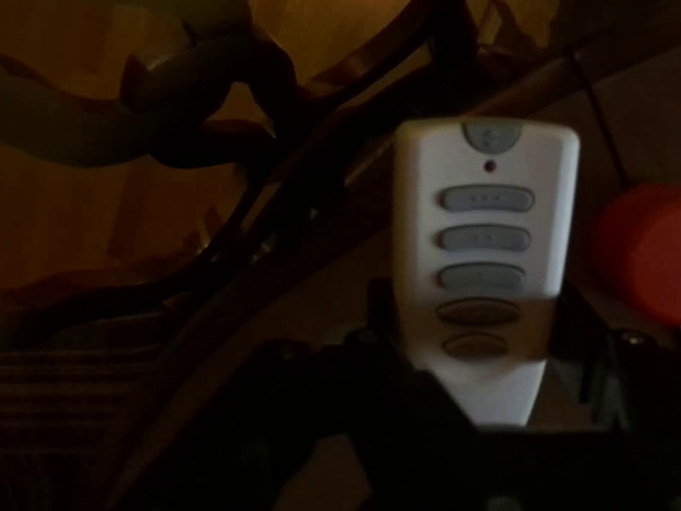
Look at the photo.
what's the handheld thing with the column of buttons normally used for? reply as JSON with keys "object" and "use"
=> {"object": "remote", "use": "controlling a device from a distance"}
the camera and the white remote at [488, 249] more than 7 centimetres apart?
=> Yes.
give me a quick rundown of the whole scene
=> Dim indoor shot with a white remote with grey buttons near the middle, and dark gripper parts along the bottom. There's a rounded red object on the right, and curved dark wooden furniture over a wood-look floor at upper left. Some striped fabric shows at lower left.
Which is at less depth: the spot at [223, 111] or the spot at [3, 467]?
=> The spot at [223, 111].
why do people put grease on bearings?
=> Grease cuts friction and wear between the moving parts and helps keep out dirt and moisture.
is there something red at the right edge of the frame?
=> Yes, a rounded red object is partly in view there.
